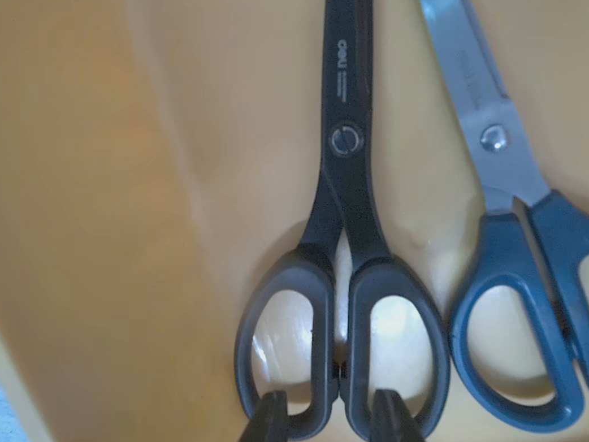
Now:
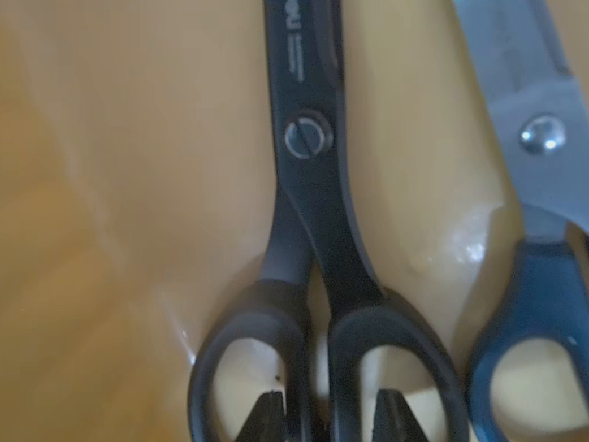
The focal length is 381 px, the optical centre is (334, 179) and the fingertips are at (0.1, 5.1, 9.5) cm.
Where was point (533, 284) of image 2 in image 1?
[493, 243]
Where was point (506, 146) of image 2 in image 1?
[472, 148]
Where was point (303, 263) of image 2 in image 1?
[334, 231]
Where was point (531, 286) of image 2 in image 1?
[492, 245]
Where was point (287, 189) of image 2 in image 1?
[327, 175]
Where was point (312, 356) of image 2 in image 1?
[336, 304]
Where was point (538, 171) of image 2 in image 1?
[492, 163]
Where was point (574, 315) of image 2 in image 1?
[521, 263]
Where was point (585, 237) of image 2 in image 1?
[525, 207]
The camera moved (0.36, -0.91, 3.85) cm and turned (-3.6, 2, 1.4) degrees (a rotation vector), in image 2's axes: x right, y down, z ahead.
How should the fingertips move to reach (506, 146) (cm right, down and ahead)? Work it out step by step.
Match in image 1: (472, 148)
Lens distortion: small
With the camera's turn undone = (472, 148) rotated by (3.6, -2, -1.4) degrees = (457, 121)
Parallax in x = 457 − 506 = -49 px
Pixels from centre = 457 − 334 = 123 px
Depth = (focal length × move right − pixels from centre × move ahead) ÷ parallax = (381 × 0.36 − 123 × 3.85) ÷ (-49) = (137.16 − 473.55) ÷ (-49) = -336.39 ÷ (-49) = 6.9 cm
Right of the camera = (x − centre x) × depth ÷ focal length = (506 − 334) × 6.9 ÷ 381 = 3.1 cm
Down from the camera = (y − centre y) × depth ÷ focal length = (146 − 179) × 6.9 ÷ 381 = -0.6 cm
Offset = (right, down, depth) − fingertips = (3.1, -0.6, 6.9) − (0.1, 5.1, 9.5) = (3.0, -5.7, -2.6) cm
Between the fingers? no
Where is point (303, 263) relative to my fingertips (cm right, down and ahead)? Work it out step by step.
Match in image 1: (334, 231)
Lens distortion: small
With the camera's turn undone = (334, 231) rotated by (3.6, -2, -1.4) degrees = (322, 207)
Parallax in y = 207 − 263 = -56 px
Pixels from centre = 207 − 179 = 28 px
Depth = (focal length × move down − pixels from centre × move ahead) ÷ parallax = (381 × (-0.91) − 28 × 3.85) ÷ (-56) = (-346.71 − 107.8) ÷ (-56) = -454.51 ÷ (-56) = 8.1 cm
Right of the camera = (x − centre x) × depth ÷ focal length = (303 − 334) × 8.1 ÷ 381 = -0.7 cm
Down from the camera = (y − centre y) × depth ÷ focal length = (263 − 179) × 8.1 ÷ 381 = 1.8 cm
Offset = (right, down, depth) − fingertips = (-0.7, 1.8, 8.1) − (0.1, 5.1, 9.5) = (-0.8, -3.3, -1.4) cm
Between the fingers? no
